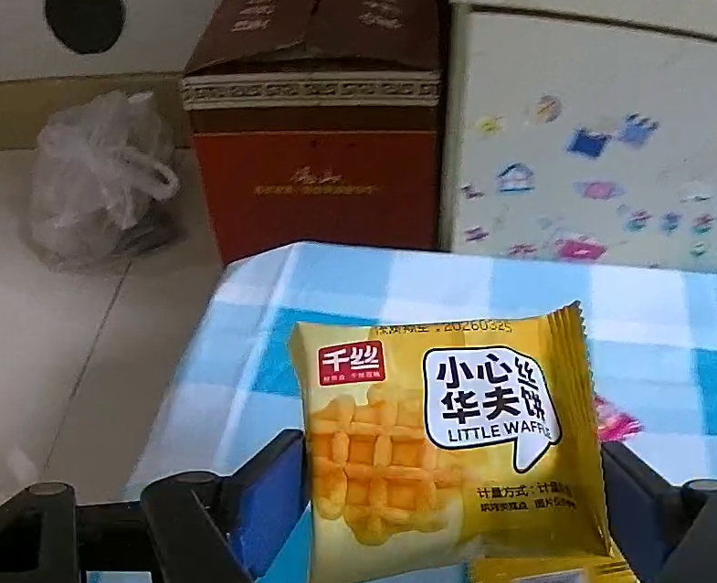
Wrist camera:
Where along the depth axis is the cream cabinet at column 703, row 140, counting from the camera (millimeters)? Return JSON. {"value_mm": 293}
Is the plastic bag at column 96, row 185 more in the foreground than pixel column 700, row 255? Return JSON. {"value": false}
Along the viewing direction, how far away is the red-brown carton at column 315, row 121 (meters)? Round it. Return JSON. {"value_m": 0.52}
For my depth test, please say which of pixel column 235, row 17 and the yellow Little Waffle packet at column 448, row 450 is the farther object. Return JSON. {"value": "pixel column 235, row 17"}
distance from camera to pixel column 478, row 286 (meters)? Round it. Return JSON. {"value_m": 0.35}
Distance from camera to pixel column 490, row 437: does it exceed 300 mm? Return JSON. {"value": false}
